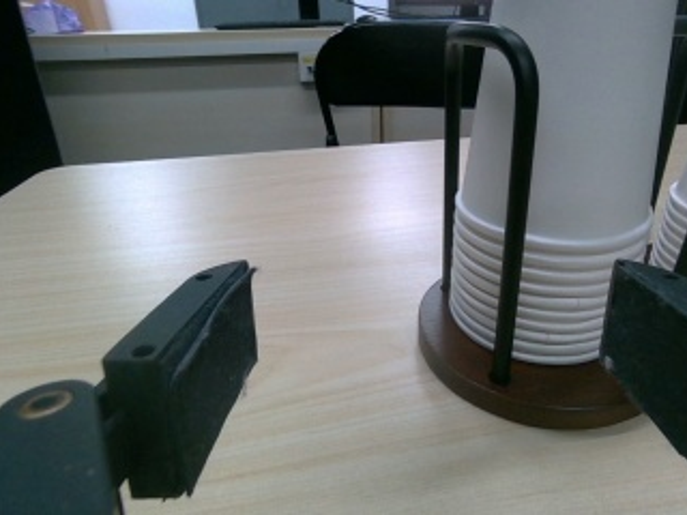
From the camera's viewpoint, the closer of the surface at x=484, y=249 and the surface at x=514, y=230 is the surface at x=514, y=230.
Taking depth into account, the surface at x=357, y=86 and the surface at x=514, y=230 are 0.936m apart.
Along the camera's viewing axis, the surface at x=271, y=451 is 0.165m out.
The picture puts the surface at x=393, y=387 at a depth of 0.188m.
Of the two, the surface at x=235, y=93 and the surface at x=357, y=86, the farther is the surface at x=235, y=93.
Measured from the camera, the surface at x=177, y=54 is 1.392m away.
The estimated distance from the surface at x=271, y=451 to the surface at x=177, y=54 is 1.464m.
